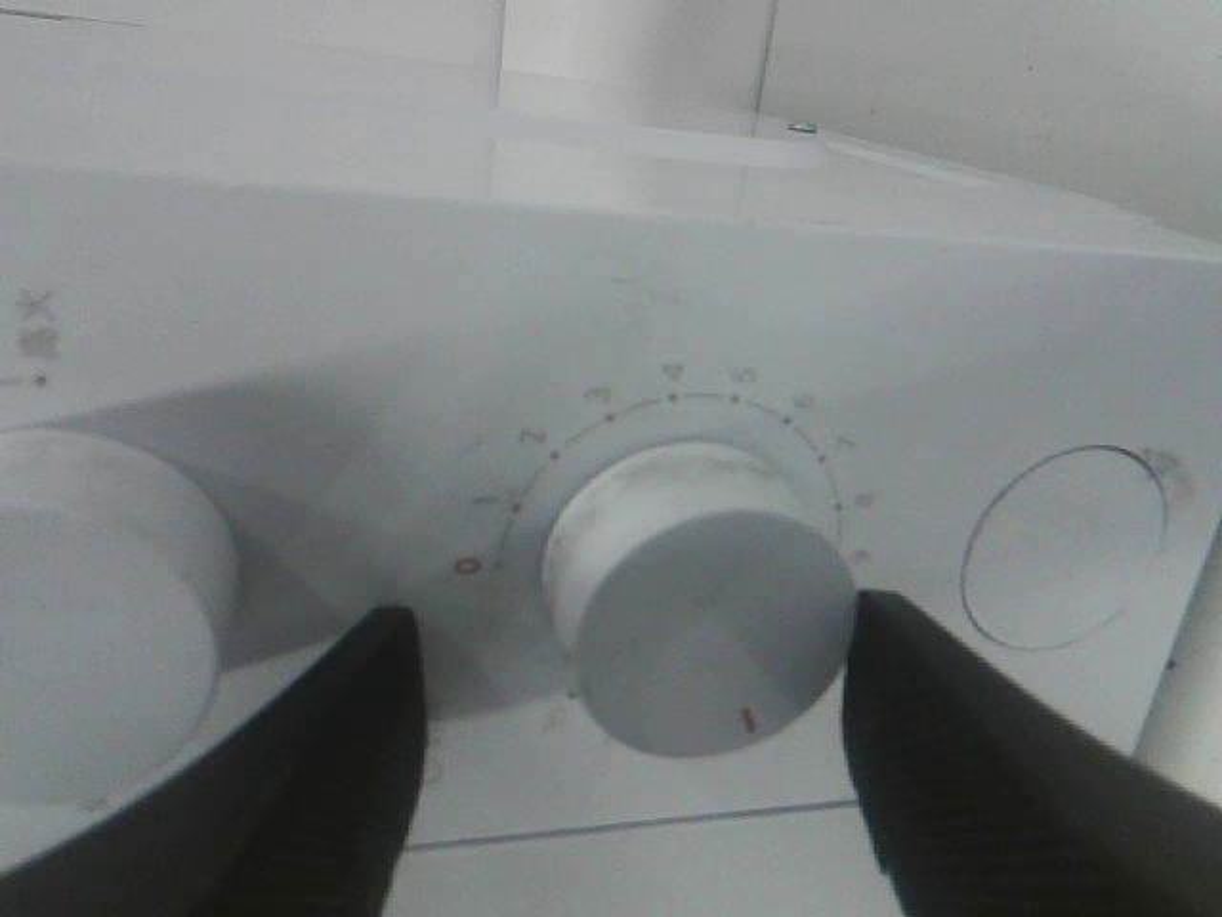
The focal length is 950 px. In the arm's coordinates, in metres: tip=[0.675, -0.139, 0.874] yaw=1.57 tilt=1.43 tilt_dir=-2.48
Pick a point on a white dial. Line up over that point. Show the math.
White dial: at (697, 619)
Where the gripper would land: (680, 677)
Gap right in the picture: about 0.012 m
Gap up in the picture: about 0.003 m
Picture right, in the arm's axes = (cos(yaw), sin(yaw)) = (cos(1.57), sin(1.57)) = (0.001, 1.000)
Picture up, in the arm's axes = (-sin(yaw), cos(yaw)) = (-1.000, 0.001)
Move = gap right * picture right + gap up * picture up = 0.012 * (0.001, 1.000) + 0.003 * (-1.000, 0.001) = (-0.003, 0.012) m
Goal = tip + move = (0.675, -0.139) + (-0.003, 0.012) = (0.672, -0.127) m
Distance to move = sqrt((-0.003)^2 + 0.012^2) = 0.012 m
Lined up before moving (within 0.02 m)? 0.012 < 0.02, so yes
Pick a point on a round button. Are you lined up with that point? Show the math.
Round button: at (1064, 545)
Where the gripper would land: (680, 677)
Gap right in the picture: about 0.004 m
Gap up in the picture: about 0.023 m
Picture right, in the arm's axes = (cos(yaw), sin(yaw)) = (cos(1.57), sin(1.57)) = (0.001, 1.000)
Picture up, in the arm's axes = (-sin(yaw), cos(yaw)) = (-1.000, 0.001)
Move = gap right * picture right + gap up * picture up = 0.004 * (0.001, 1.000) + 0.023 * (-1.000, 0.001) = (-0.023, 0.004) m
Goal = tip + move = (0.675, -0.139) + (-0.023, 0.004) = (0.652, -0.135) m
Distance to move = sqrt((-0.023)^2 + 0.004^2) = 0.023 m
Lined up (within 0.02 m)? 0.023 >= 0.02, so no
